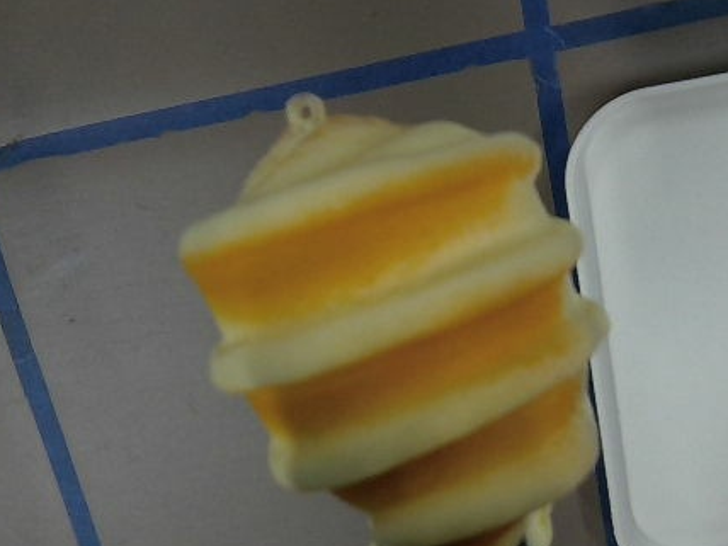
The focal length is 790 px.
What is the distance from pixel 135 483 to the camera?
364mm

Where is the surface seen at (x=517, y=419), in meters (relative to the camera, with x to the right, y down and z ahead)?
(0.022, 0.021, 0.111)

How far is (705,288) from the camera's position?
327 millimetres

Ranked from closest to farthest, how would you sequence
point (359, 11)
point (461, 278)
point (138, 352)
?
1. point (461, 278)
2. point (359, 11)
3. point (138, 352)

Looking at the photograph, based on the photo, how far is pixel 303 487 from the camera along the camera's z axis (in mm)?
112

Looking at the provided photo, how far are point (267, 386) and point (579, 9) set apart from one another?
0.246m

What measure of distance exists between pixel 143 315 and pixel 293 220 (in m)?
0.255

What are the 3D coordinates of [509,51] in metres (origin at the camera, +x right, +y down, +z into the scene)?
(0.057, -0.087, 0.306)

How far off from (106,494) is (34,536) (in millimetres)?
41

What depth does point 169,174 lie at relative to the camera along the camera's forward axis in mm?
325

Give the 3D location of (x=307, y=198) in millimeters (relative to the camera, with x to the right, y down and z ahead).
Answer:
(-7, -10, 103)

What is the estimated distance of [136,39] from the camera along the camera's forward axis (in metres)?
0.311

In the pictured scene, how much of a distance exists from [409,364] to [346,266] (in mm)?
16

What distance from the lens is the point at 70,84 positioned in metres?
0.316

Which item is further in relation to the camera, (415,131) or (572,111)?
(572,111)

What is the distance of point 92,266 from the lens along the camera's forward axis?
337 millimetres

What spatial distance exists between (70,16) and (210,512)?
8.75 inches

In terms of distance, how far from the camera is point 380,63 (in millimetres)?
310

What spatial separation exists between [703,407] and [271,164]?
0.953 feet

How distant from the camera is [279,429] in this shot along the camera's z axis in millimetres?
111

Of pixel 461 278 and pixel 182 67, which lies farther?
pixel 182 67

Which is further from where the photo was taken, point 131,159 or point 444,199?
point 131,159

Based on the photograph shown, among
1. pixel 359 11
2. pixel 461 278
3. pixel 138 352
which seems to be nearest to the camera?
pixel 461 278
